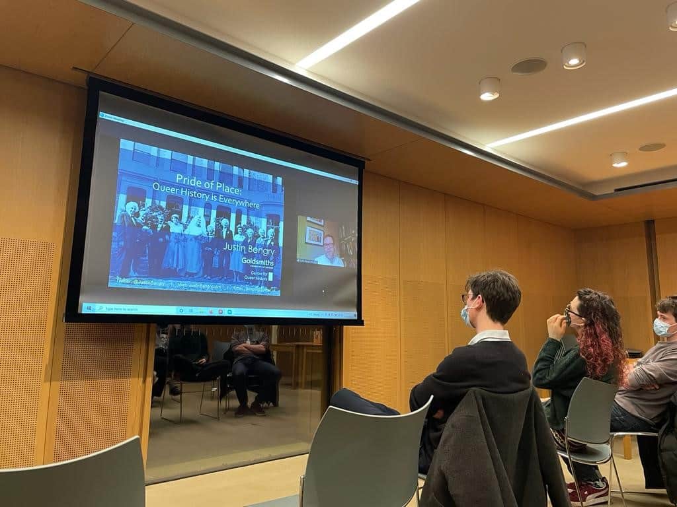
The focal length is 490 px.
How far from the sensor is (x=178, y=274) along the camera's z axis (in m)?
3.14

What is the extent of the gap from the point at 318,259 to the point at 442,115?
1486 mm

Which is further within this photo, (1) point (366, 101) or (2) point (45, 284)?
(1) point (366, 101)

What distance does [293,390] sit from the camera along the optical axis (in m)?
4.12

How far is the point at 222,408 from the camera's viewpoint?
3717 mm

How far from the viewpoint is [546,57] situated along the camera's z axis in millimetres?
3012

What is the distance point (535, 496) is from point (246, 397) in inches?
104

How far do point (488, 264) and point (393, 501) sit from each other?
14.6 ft

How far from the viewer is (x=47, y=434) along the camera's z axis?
2836 millimetres

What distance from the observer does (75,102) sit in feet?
10.2

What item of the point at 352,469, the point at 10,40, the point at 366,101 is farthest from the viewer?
the point at 366,101

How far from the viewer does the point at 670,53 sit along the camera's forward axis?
297 cm

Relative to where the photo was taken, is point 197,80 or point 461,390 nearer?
point 461,390

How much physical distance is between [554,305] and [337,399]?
5.48 meters

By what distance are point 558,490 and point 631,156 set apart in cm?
406

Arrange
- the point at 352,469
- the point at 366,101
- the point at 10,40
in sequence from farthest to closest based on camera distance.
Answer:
the point at 366,101, the point at 10,40, the point at 352,469

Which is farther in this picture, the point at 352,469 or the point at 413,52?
the point at 413,52

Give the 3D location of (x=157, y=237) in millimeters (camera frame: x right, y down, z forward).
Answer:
(-1126, -101, 3061)

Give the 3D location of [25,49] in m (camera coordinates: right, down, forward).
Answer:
(-1.72, -1.12, 2.70)

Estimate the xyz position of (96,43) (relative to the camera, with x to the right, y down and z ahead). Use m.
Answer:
(-1.30, -1.13, 2.65)

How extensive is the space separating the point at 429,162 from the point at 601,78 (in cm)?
151

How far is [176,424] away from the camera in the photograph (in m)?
3.44

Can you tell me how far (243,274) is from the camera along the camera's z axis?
3.42 m
